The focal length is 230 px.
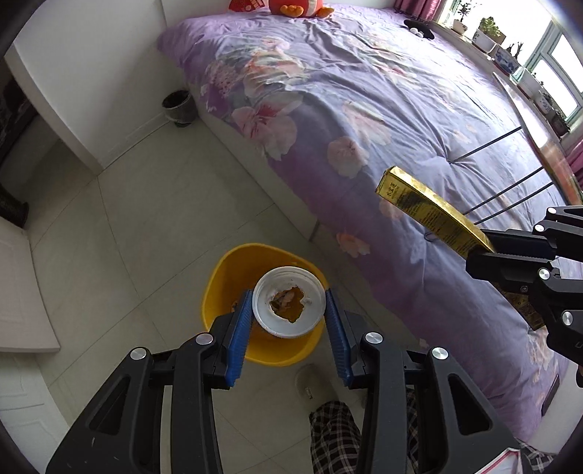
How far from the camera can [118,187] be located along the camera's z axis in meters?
0.860

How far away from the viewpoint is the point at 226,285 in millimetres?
478

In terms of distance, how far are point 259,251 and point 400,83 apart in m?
0.677

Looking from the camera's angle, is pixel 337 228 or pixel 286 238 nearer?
pixel 337 228

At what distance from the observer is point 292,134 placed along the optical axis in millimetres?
417

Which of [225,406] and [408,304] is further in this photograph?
[225,406]

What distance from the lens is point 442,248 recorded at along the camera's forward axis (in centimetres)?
35.4

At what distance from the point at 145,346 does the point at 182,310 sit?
0.764 ft

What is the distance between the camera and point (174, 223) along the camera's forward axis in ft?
2.702

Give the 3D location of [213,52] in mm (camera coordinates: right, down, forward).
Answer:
(-216, -517, 450)

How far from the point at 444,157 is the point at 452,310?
37.8 cm

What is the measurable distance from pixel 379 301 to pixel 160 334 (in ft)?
2.447

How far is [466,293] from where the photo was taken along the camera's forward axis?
1.008ft

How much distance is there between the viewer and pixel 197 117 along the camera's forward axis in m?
1.008

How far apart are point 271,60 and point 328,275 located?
70.8 cm

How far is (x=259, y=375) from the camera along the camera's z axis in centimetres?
66.7

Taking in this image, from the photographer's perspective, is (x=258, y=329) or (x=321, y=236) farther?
(x=321, y=236)

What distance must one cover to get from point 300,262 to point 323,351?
46.1 centimetres

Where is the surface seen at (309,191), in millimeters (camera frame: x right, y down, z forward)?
(34, -88, 435)

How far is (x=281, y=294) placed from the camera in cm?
12.8

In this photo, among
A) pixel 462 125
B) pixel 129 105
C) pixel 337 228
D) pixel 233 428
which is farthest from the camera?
pixel 129 105

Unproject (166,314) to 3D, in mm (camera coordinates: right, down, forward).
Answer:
(-462, 284, 708)

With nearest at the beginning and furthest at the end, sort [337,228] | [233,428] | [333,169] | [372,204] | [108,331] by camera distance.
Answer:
[372,204], [333,169], [337,228], [233,428], [108,331]
